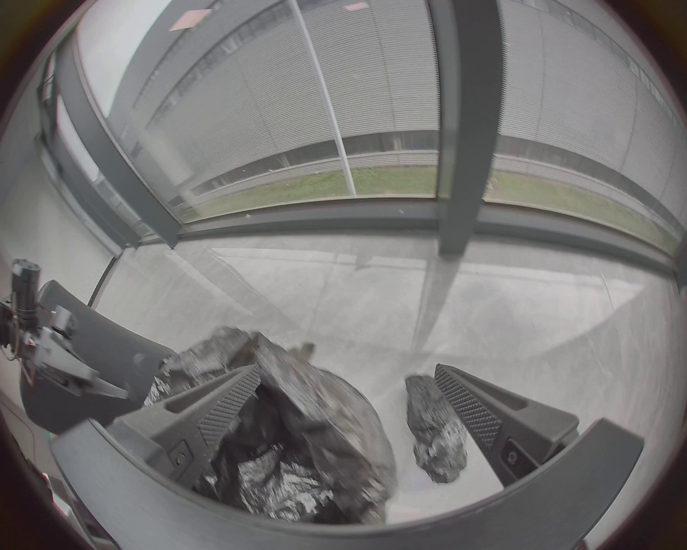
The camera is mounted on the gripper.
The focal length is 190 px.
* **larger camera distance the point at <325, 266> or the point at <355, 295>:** the point at <325, 266>
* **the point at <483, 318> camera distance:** 310 millimetres
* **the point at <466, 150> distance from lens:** 213 millimetres
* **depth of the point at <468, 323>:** 314 millimetres
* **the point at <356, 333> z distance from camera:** 369 millimetres
